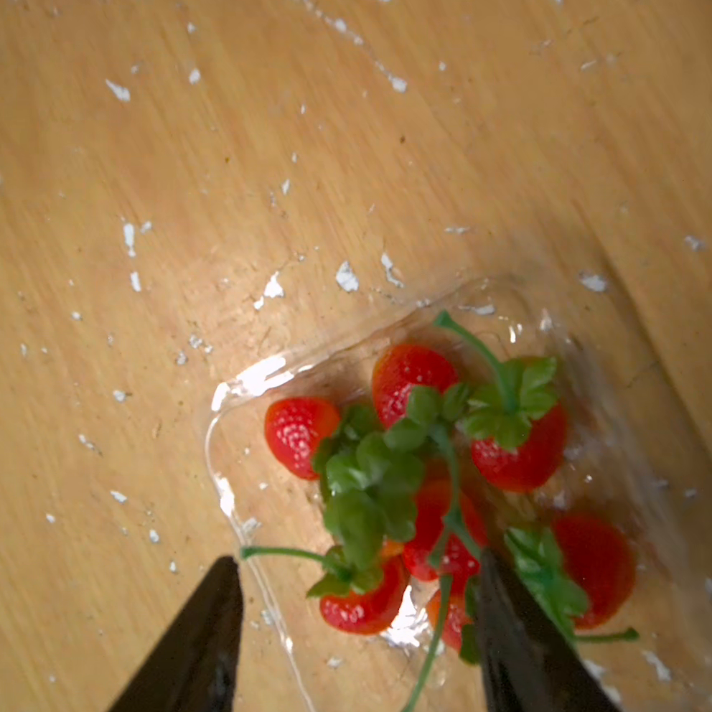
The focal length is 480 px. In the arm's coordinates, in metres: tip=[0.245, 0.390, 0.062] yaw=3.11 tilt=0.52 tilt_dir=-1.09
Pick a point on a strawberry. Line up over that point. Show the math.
Strawberry: at (301, 421)
Spot straight below the gripper: (372, 518)
Gap right in the image ≈ -0.024 m
Gap up in the image ≈ 0.019 m
Image right, in the arm's axes = (cos(yaw), sin(yaw)) = (cos(3.11), sin(3.11)) = (-1.000, 0.032)
Image up, in the arm's axes = (-sin(yaw), cos(yaw)) = (-0.032, -1.000)
Move = gap right * image right + gap up * image up = -0.024 * (-1.000, 0.032) + 0.019 * (-0.032, -1.000) = (0.023, -0.020) m
New position = tip + move = (0.245, 0.390) + (0.023, -0.020) = (0.268, 0.370) m
Distance to move = sqrt(0.023^2 + (-0.020)^2) = 0.030 m
Lined up already (within 0.02 m)? 0.030 >= 0.02, so no
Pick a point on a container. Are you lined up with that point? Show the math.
Container: at (535, 311)
Spot straight below the gripper: (372, 518)
Gap right in the image ≈ 0.040 m
Gap up in the image ≈ 0.050 m
Image right, in the arm's axes = (cos(yaw), sin(yaw)) = (cos(3.11), sin(3.11)) = (-1.000, 0.032)
Image up, in the arm's axes = (-sin(yaw), cos(yaw)) = (-0.032, -1.000)
Move = gap right * image right + gap up * image up = 0.040 * (-1.000, 0.032) + 0.050 * (-0.032, -1.000) = (-0.042, -0.049) m
New position = tip + move = (0.245, 0.390) + (-0.042, -0.049) = (0.203, 0.341) m
Distance to move = sqrt((-0.042)^2 + (-0.049)^2) = 0.065 m
Lined up (within 0.02 m)? 0.065 >= 0.02, so no
